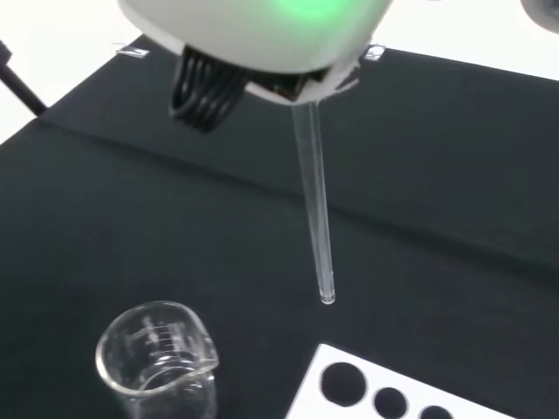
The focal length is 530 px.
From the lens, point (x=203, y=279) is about 0.51 m away.
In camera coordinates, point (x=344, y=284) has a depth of 0.50 m.
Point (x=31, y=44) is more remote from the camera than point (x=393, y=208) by 0.24 m.
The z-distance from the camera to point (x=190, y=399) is 0.41 m.
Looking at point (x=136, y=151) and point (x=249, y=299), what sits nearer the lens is point (x=249, y=299).
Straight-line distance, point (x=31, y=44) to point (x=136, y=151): 0.32 m.
